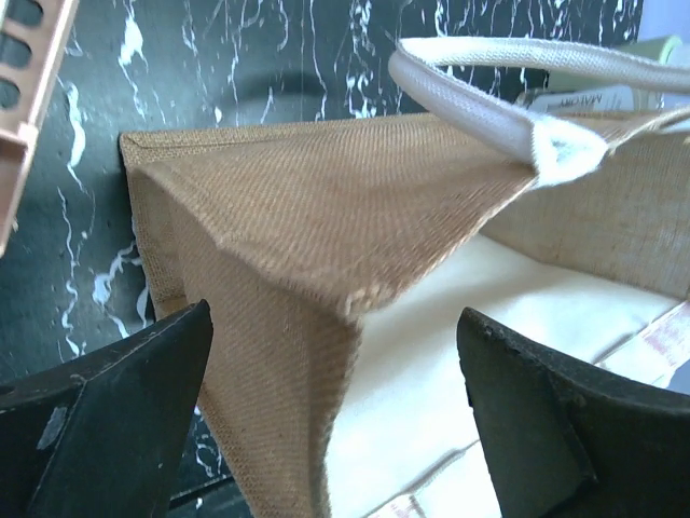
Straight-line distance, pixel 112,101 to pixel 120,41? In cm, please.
They're about 3.8 cm apart.
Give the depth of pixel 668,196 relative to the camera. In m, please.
It's roughly 0.296 m from the lens.
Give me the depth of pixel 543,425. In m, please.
It's 0.090 m away.
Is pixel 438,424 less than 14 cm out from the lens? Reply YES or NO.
NO
